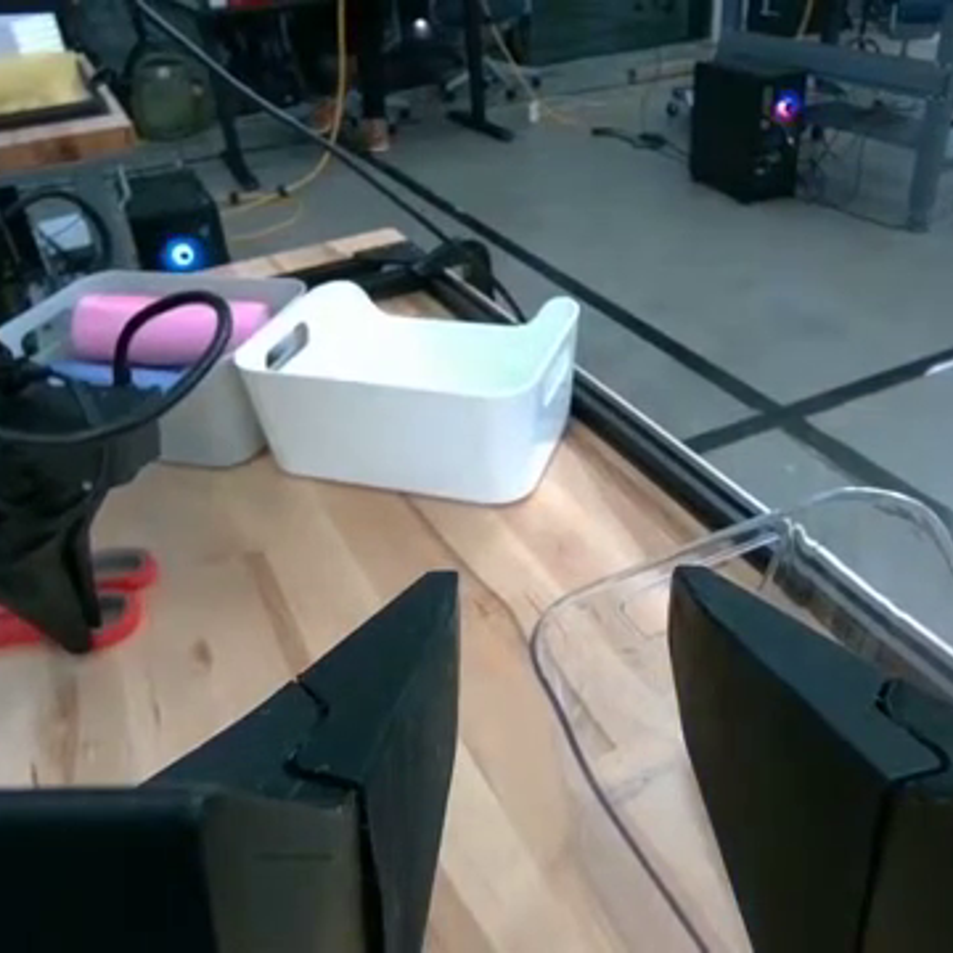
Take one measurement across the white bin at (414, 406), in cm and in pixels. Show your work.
Real span ≈ 19.6 cm
Opposite edges: (248, 382), (568, 403)
Span in the image = sqrt((568 - 248)^2 + (403 - 382)^2) = 321 px
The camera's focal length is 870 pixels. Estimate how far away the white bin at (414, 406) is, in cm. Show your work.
Depth = focal length * real span / span in the image = 870 * 19.6 / 321 = 53.1 cm
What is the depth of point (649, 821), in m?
0.35
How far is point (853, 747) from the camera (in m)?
0.07
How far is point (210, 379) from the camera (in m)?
0.54
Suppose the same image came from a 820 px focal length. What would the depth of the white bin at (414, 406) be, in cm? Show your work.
Depth = focal length * real span / span in the image = 820 * 19.6 / 321 = 50.1 cm
